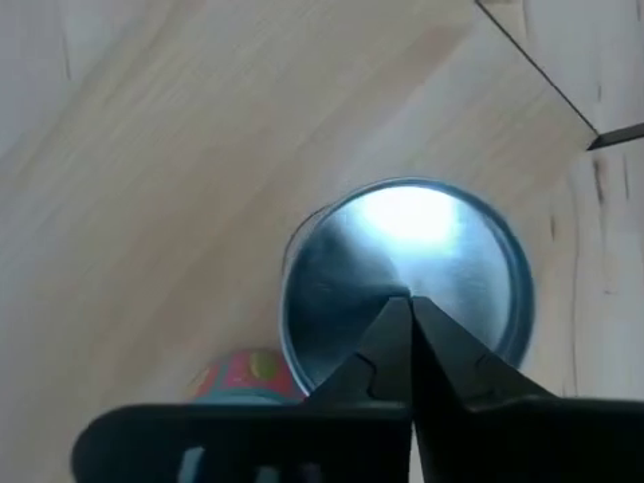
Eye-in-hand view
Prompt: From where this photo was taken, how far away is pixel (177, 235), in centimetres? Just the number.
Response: 19.9

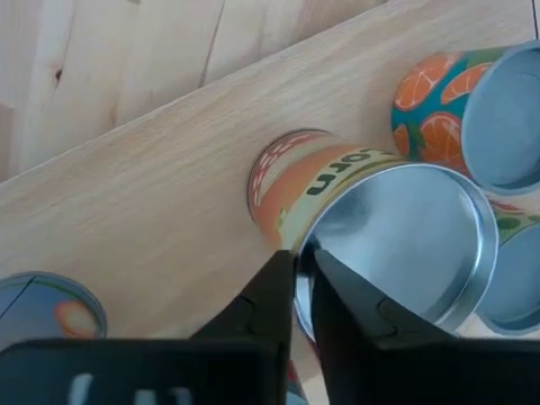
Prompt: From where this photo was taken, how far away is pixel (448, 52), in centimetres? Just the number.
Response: 18.9

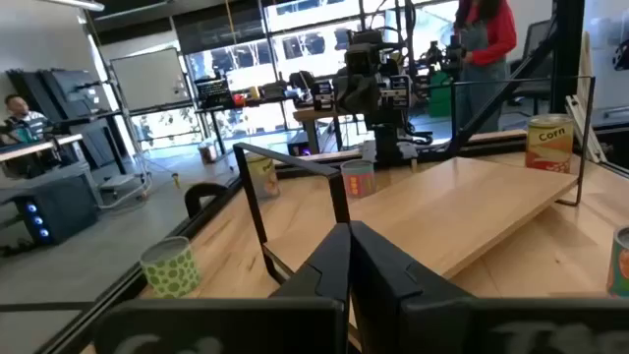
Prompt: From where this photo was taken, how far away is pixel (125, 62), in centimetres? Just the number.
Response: 381.0

